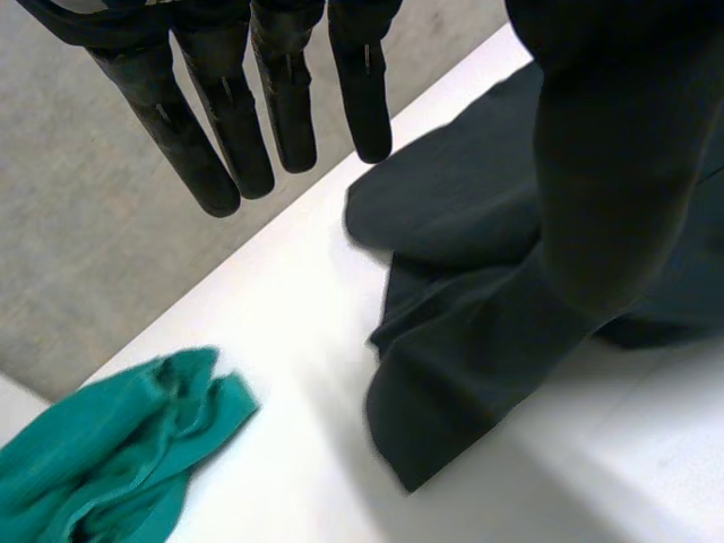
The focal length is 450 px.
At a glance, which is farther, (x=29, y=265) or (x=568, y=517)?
(x=29, y=265)

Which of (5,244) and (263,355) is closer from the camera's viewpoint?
(263,355)

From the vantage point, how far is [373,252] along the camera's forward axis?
417 mm

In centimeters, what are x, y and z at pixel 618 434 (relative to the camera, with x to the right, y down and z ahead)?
(10.8, 6.8, 18.6)

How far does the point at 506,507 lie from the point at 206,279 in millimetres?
530

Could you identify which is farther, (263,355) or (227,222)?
(227,222)

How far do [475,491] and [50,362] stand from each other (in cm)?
62.2

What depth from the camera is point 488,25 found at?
0.708 m

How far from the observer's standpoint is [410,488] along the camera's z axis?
217 mm

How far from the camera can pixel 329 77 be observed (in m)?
0.632

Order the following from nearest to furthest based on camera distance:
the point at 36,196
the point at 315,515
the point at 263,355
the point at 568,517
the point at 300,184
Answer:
1. the point at 568,517
2. the point at 315,515
3. the point at 263,355
4. the point at 36,196
5. the point at 300,184

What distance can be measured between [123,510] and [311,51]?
0.572 meters

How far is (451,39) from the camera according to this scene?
68.9cm

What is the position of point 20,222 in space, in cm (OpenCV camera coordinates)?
(-41.9, -6.5, 53.8)

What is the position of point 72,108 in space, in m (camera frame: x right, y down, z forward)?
(-0.345, -0.199, 0.524)

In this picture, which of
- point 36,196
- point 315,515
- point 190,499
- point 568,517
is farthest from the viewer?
point 36,196

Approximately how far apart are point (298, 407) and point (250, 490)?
60 mm

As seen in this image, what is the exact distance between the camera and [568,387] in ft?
0.698

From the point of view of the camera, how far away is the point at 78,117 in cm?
52.9

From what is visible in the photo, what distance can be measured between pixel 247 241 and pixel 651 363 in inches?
21.54

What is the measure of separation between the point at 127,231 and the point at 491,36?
628 millimetres

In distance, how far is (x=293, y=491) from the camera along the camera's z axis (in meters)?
0.261

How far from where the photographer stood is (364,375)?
30.0 centimetres
